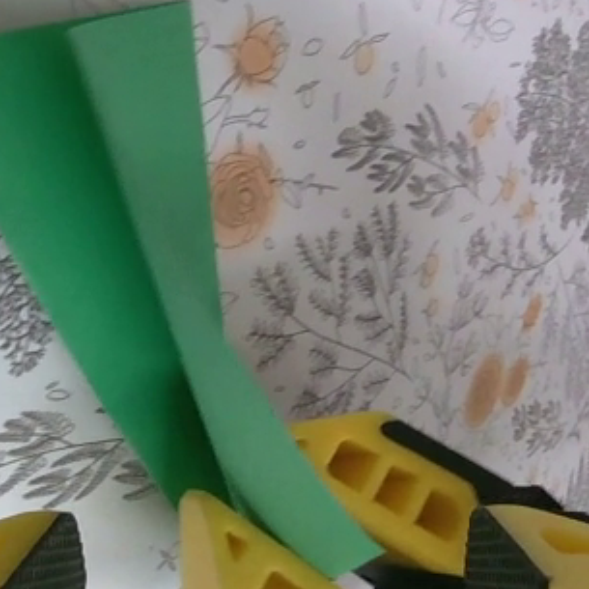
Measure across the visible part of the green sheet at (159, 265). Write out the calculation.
Physical span ≈ 12.4 cm
Edges: (40, 27), (307, 560)
Span in the image = √((307 − 40)² + (560 − 27)²) = 596 px
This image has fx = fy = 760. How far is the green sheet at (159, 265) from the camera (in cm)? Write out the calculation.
Depth = focal length × physical span ÷ span in the image = 760 × 12.4 ÷ 596 = 15.8 cm
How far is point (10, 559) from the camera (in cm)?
7.6
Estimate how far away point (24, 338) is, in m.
0.164
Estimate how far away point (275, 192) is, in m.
0.216
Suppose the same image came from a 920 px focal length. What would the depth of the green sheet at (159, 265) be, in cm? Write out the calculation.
Depth = focal length × physical span ÷ span in the image = 920 × 12.4 ÷ 596 = 19.1 cm
